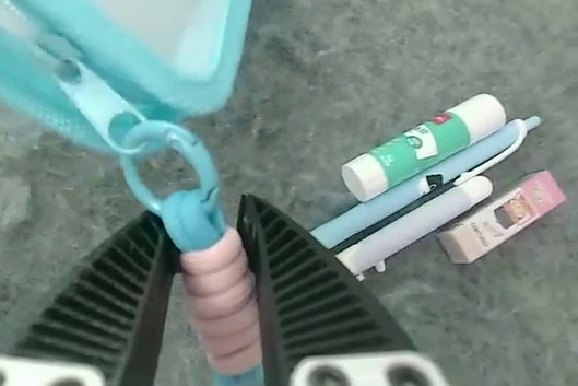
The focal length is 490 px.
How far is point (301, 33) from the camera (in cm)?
25.9
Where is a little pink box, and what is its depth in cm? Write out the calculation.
Pixel: (502, 215)
Edges: (447, 252), (557, 183)
Apparent size = sqrt((557 - 447)**2 + (252 - 183)**2) = 130 px
Real size ~ 6.5 cm
Depth = focal length * real size / apparent size = 490 * 6.5 / 130 = 24.5 cm
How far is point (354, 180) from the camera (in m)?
0.230
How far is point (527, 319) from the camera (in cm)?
22.6
